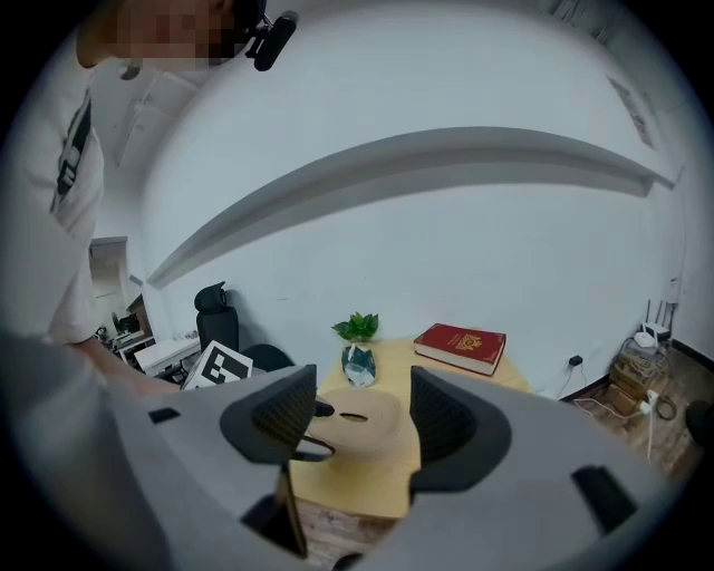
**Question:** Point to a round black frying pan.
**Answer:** I can't tell, because I don't see any round black frying pan.

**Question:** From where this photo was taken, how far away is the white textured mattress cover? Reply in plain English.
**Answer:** This image doesn't seem to have a white textured mattress cover in it.

